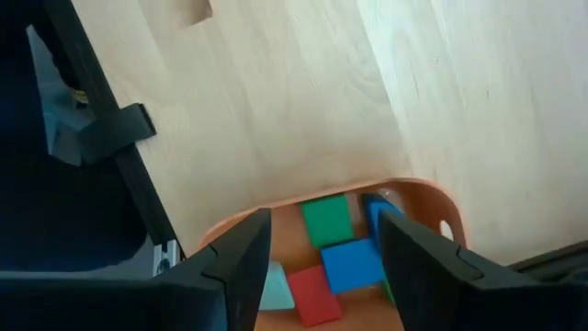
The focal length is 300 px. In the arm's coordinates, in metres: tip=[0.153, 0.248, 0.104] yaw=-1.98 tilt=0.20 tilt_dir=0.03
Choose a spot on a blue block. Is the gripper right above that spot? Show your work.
Blue block: at (352, 258)
Going straight down, the gripper lands at: (322, 164)
Gap right in the picture ≈ 0.022 m
Gap up in the picture ≈ -0.061 m
Picture right, in the arm's axes = (cos(yaw), sin(yaw)) = (cos(-1.98), sin(-1.98)) = (-0.398, -0.917)
Picture up, in the arm's axes = (-sin(yaw), cos(yaw)) = (0.917, -0.398)
Move = gap right · picture right + gap up · picture up = 0.022 · (-0.398, -0.917) + (-0.061) · (0.917, -0.398) = (-0.065, 0.004) m
Target = tip + move = (0.153, 0.248) + (-0.065, 0.004) = (0.088, 0.252) m
Length of the move = √((-0.065)² + 0.004²) = 0.065 m
Lined up (within 0.02 m)? 0.065 ≥ 0.02, so no
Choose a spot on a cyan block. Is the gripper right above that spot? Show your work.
Cyan block: at (277, 295)
Going straight down, the gripper lands at: (322, 164)
Gap right in the picture ≈ -0.031 m
Gap up in the picture ≈ -0.093 m
Picture right, in the arm's axes = (cos(yaw), sin(yaw)) = (cos(-1.98), sin(-1.98)) = (-0.398, -0.917)
Picture up, in the arm's axes = (-sin(yaw), cos(yaw)) = (0.917, -0.398)
Move = gap right · picture right + gap up · picture up = -0.031 · (-0.398, -0.917) + (-0.093) · (0.917, -0.398) = (-0.073, 0.065) m
Target = tip + move = (0.153, 0.248) + (-0.073, 0.065) = (0.080, 0.313) m
Length of the move = √((-0.073)² + 0.065²) = 0.098 m
Lined up (within 0.02 m)? 0.098 ≥ 0.02, so no
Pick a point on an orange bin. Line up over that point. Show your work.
Orange bin: at (425, 203)
Going straight down, the gripper lands at: (322, 164)
Gap right in the picture ≈ 0.067 m
Gap up in the picture ≈ -0.020 m
Picture right, in the arm's axes = (cos(yaw), sin(yaw)) = (cos(-1.98), sin(-1.98)) = (-0.398, -0.917)
Picture up, in the arm's axes = (-sin(yaw), cos(yaw)) = (0.917, -0.398)
Move = gap right · picture right + gap up · picture up = 0.067 · (-0.398, -0.917) + (-0.020) · (0.917, -0.398) = (-0.045, -0.053) m
Target = tip + move = (0.153, 0.248) + (-0.045, -0.053) = (0.108, 0.195) m
Length of the move = √((-0.045)² + (-0.053)²) = 0.070 m
Lined up already (within 0.02 m)? 0.070 ≥ 0.02, so no
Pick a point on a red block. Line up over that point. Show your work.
Red block: at (315, 300)
Going straight down, the gripper lands at: (322, 164)
Gap right in the picture ≈ -0.003 m
Gap up in the picture ≈ -0.094 m
Picture right, in the arm's axes = (cos(yaw), sin(yaw)) = (cos(-1.98), sin(-1.98)) = (-0.398, -0.917)
Picture up, in the arm's axes = (-sin(yaw), cos(yaw)) = (0.917, -0.398)
Move = gap right · picture right + gap up · picture up = -0.003 · (-0.398, -0.917) + (-0.094) · (0.917, -0.398) = (-0.085, 0.040) m
Target = tip + move = (0.153, 0.248) + (-0.085, 0.040) = (0.068, 0.288) m
Length of the move = √((-0.085)² + 0.040²) = 0.094 m
Lined up already (within 0.02 m)? 0.094 ≥ 0.02, so no
